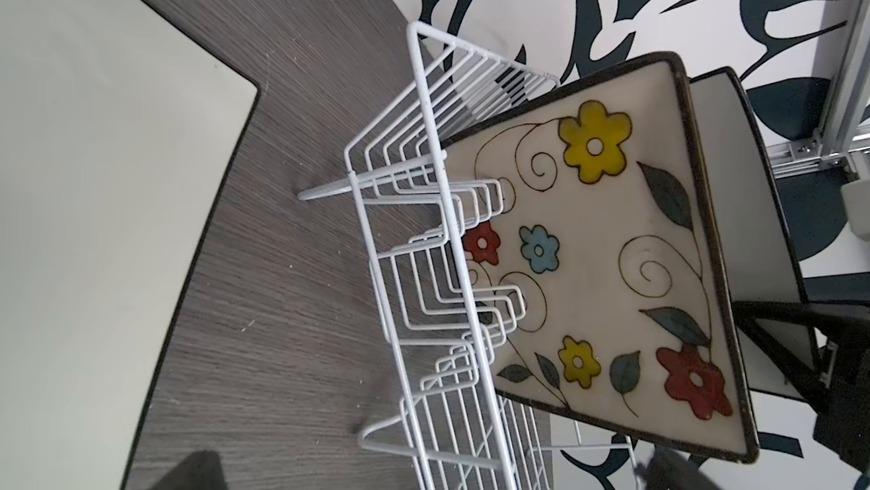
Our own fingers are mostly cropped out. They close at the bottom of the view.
distance, fingertips to the cream flowered plate @ (600, 257) ... 227 millimeters
